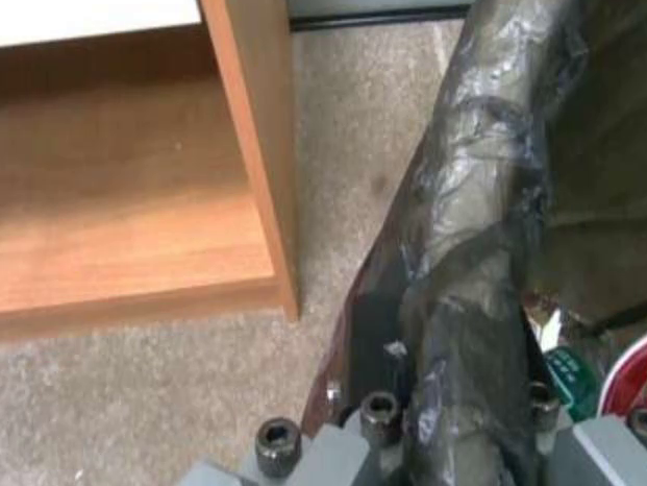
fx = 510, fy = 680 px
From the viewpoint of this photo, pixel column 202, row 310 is 0.511 metres away.
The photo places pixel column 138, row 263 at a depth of 0.471 metres.
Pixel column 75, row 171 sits 0.521 metres from the camera.
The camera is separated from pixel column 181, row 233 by 0.480 metres.
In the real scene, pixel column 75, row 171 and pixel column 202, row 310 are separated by 0.162 metres, point to point.
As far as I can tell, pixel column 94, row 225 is 0.492 metres from the camera.
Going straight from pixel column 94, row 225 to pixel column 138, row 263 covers 0.057 metres.
